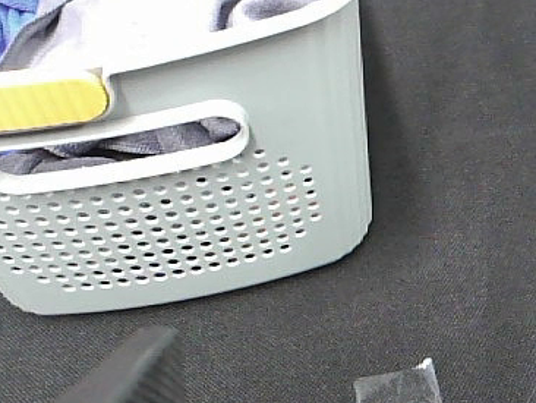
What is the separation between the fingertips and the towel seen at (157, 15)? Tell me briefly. The towel seen at (157, 15) lies roughly 35.1 centimetres from the fingertips.
